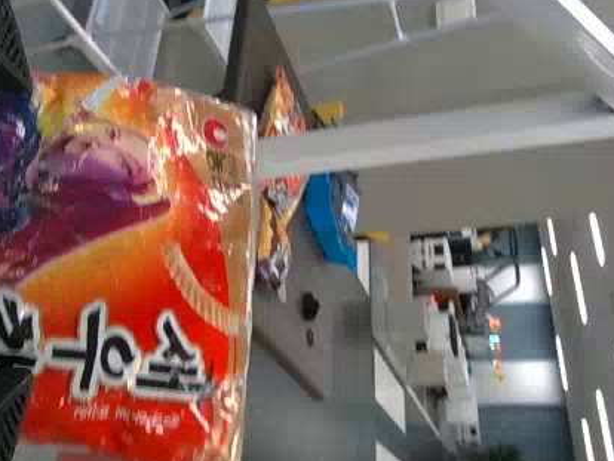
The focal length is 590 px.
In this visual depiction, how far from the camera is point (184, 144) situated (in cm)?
23.5

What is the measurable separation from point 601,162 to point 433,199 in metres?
0.534

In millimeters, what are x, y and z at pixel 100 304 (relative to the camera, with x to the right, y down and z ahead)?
(-68, 25, 188)

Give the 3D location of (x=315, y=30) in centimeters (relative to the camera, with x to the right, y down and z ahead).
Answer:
(2.3, -62.9, 183.4)

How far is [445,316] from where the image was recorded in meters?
7.224

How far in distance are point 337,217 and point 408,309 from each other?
5157 millimetres

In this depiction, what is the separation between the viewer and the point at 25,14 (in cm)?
168.5

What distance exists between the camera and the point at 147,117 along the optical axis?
226mm

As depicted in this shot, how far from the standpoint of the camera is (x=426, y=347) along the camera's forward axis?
7.159 meters

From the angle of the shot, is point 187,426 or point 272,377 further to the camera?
point 272,377

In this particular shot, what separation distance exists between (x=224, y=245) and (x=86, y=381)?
0.074 m

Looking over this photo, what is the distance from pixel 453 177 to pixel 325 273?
2.228 feet

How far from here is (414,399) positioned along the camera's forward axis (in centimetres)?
690.0

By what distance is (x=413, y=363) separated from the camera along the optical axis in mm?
7113

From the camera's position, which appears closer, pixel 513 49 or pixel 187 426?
pixel 187 426

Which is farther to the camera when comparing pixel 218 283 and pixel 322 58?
pixel 322 58

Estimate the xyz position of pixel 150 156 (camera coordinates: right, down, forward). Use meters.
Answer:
(-0.059, -0.028, 0.217)

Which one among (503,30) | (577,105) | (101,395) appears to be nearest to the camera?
(101,395)

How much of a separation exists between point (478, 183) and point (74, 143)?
6.443 feet

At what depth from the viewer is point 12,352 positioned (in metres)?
0.172

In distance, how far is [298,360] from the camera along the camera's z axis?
1332mm

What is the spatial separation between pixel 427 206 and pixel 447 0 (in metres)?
0.706

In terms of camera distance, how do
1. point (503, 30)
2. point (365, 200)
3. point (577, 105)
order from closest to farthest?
1. point (577, 105)
2. point (503, 30)
3. point (365, 200)
